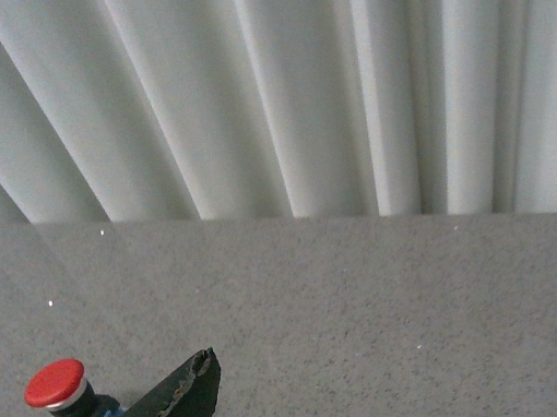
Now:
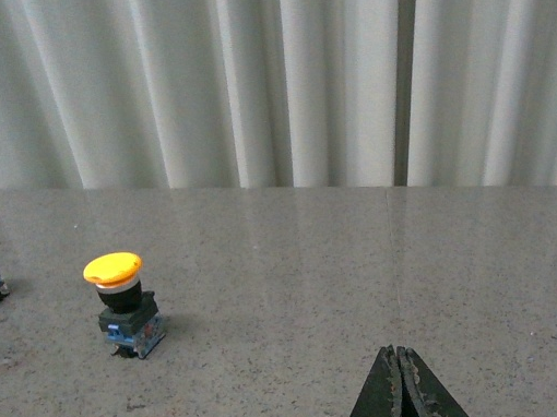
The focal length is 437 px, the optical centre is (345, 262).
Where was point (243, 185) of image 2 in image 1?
[382, 211]
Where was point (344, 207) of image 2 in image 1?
[528, 263]
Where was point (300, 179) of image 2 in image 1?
[457, 203]
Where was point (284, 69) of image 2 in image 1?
[442, 61]
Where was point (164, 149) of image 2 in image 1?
[286, 173]
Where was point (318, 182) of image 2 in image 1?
[480, 206]
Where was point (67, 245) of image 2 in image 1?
[187, 323]
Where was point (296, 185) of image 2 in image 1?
[452, 210]
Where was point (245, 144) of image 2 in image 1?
[385, 164]
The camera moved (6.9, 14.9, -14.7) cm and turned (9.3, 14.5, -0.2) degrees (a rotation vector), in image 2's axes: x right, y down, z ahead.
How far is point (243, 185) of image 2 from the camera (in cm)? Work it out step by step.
Match in image 1: (382, 211)
Lens distortion: small
Corrected for the turn = (382, 211) rotated by (-9.3, -14.5, 0.2) degrees = (271, 282)
Parallax in y = 282 - 185 = 97 px
Pixels from centre = 282 - 262 = 20 px
Depth = (focal length * move down - pixels from centre * move ahead) / parallax = (437 * 14.9 - 20 * (-14.7)) / 97 = (6511.3 - (-294)) / 97 = 6805.3 / 97 = 70.2 cm
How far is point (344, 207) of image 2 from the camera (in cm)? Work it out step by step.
Match in image 1: (528, 263)
Lens distortion: small
Corrected for the turn = (528, 263) rotated by (-9.3, -14.5, 0.2) degrees = (409, 333)
Parallax in y = 333 - 207 = 126 px
Pixels from centre = 333 - 262 = 71 px
Depth = (focal length * move down - pixels from centre * move ahead) / parallax = (437 * 14.9 - 71 * (-14.7)) / 126 = (6511.3 - (-1043.7)) / 126 = 7555 / 126 = 60.0 cm
